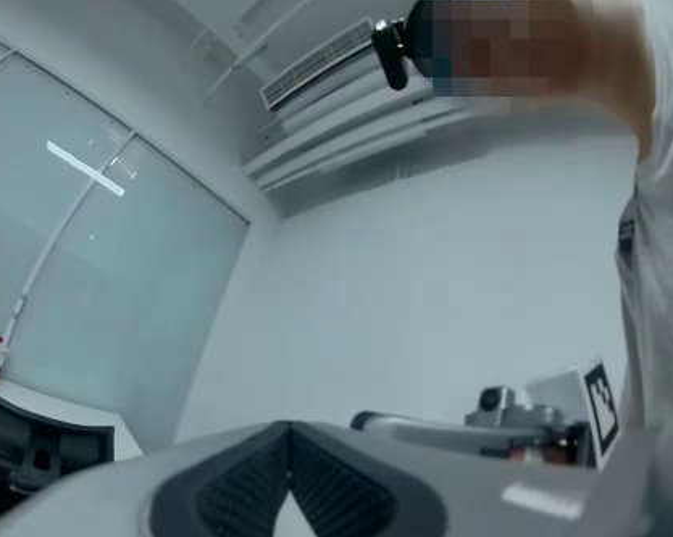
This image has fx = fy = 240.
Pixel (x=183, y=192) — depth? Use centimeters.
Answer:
approximately 145.1 centimeters
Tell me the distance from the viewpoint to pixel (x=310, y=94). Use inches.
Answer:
approximately 50.8 inches
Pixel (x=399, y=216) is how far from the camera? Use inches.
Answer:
approximately 57.0 inches
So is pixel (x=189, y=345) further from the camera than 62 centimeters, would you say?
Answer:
yep
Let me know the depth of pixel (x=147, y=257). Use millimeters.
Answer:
approximately 1195 millimeters
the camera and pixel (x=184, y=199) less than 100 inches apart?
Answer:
yep
